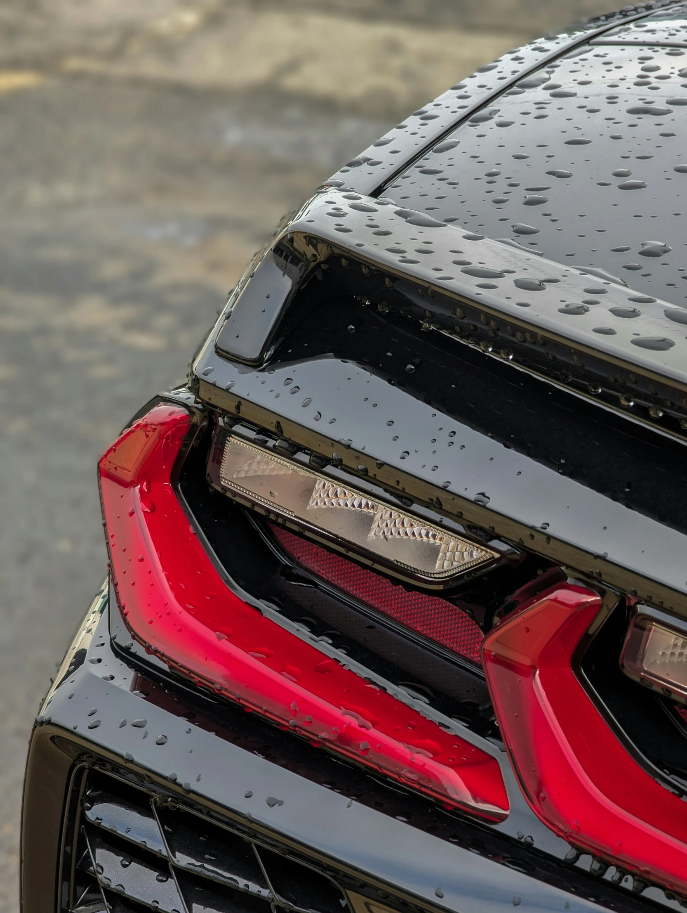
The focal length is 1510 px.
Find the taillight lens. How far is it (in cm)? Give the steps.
Position in the image: (256, 641)
Opposite edges: (99, 473), (497, 820)
Apparent span = sqrt((497 - 99)^2 + (820 - 473)^2) = 528 px
Physical span ≈ 25.4 cm
Distance = focal length * physical span / apparent span = 1510 * 25.4 / 528 = 72.6 cm
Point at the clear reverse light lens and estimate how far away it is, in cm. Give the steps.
Position in the image: (346, 517)
Opposite edges: (220, 459), (471, 569)
Apparent span = sqrt((471 - 220)^2 + (569 - 459)^2) = 274 px
Physical span ≈ 12.8 cm
Distance = focal length * physical span / apparent span = 1510 * 12.8 / 274 = 70.5 cm
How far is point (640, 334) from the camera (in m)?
0.651
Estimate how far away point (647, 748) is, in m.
0.662
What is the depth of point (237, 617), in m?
0.743
